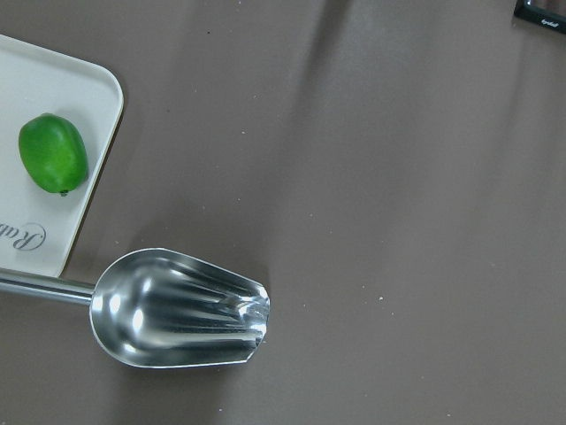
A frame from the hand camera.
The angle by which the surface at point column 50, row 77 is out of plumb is 89 deg.
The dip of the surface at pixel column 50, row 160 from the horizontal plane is 13 deg.
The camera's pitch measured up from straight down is 4 deg.
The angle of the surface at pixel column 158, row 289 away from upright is 73 deg.
